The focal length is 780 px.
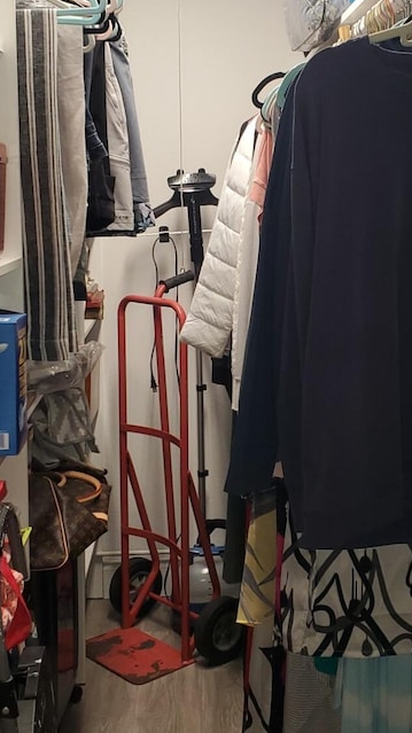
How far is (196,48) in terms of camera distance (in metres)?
2.87

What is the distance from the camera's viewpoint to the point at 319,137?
1151 millimetres

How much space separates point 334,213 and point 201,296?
1.11 metres

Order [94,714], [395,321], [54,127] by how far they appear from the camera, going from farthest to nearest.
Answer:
[94,714]
[54,127]
[395,321]

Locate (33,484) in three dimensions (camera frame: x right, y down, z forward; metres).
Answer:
(-0.44, 0.30, 2.03)

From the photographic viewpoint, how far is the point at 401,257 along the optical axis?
1164 millimetres

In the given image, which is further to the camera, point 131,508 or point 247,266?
point 131,508

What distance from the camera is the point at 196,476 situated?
312 cm

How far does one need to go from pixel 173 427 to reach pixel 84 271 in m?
1.25

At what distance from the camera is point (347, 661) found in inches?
51.1

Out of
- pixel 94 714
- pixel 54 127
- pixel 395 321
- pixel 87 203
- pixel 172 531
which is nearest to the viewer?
pixel 395 321

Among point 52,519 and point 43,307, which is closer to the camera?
point 43,307

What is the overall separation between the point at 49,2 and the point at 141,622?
2132mm

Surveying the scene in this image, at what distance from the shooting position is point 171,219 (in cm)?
298

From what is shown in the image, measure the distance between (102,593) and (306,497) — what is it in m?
2.16

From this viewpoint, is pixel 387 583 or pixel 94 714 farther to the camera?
pixel 94 714

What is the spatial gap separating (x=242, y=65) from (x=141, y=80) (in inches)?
15.2

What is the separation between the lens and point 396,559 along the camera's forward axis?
1286 mm

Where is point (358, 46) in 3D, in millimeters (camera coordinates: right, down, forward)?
(227, -478, 1127)

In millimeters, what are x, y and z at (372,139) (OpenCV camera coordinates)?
(246, -336, 1127)

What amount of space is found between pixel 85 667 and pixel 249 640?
3.52 ft

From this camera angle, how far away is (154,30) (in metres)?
2.85

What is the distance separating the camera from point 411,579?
1.29 metres
